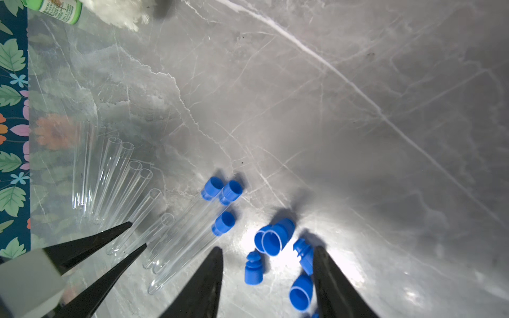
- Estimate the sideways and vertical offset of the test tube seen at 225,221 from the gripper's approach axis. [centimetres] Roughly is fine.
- left: 3 cm, down: 3 cm
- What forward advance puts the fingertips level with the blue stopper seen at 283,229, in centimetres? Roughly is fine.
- approx. 3 cm
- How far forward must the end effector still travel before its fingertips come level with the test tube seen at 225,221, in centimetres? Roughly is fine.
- approx. 6 cm
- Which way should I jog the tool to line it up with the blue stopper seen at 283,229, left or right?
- right
